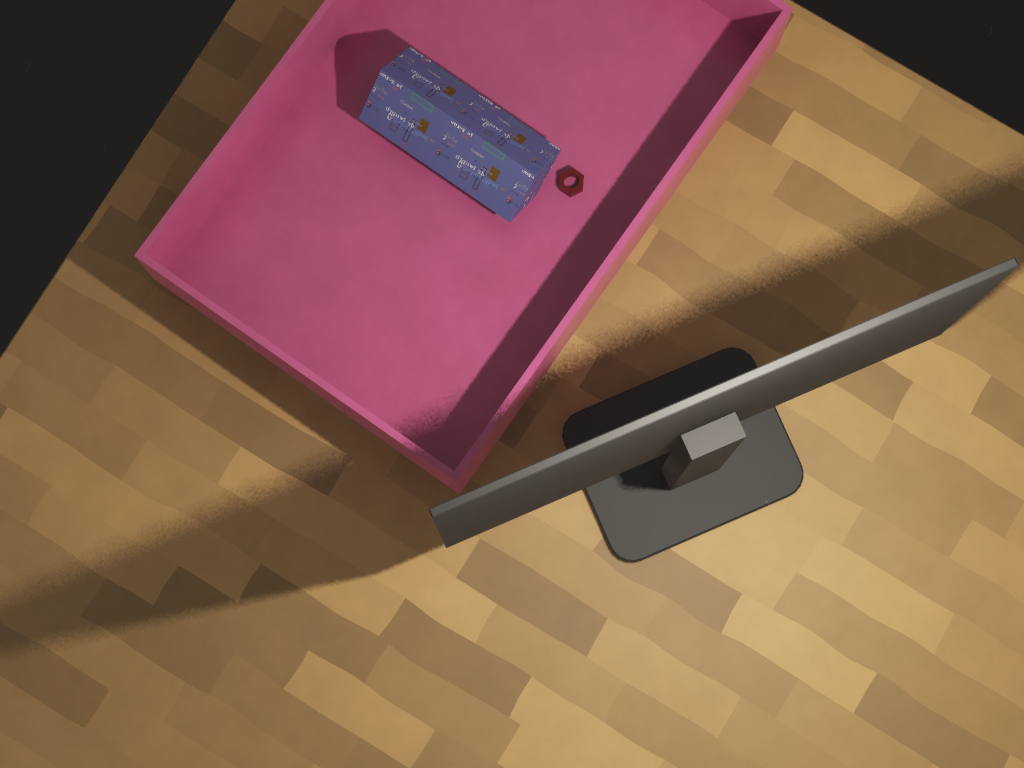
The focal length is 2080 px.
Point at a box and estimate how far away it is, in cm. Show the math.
Position in the image: (458, 133)
Edges: (377, 78), (539, 188)
Size in the image = √((539 - 377)² + (188 - 78)²) = 196 px
Physical size ≈ 20.5 cm
Depth = focal length × physical size / size in the image = 2080 × 20.5 / 196 = 217.6 cm
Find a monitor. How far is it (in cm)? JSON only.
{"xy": [699, 436], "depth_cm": 191.5}
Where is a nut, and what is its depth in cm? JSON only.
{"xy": [571, 174], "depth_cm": 222.9}
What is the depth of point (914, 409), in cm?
220.1
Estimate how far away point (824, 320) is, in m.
2.216
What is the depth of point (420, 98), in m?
2.156
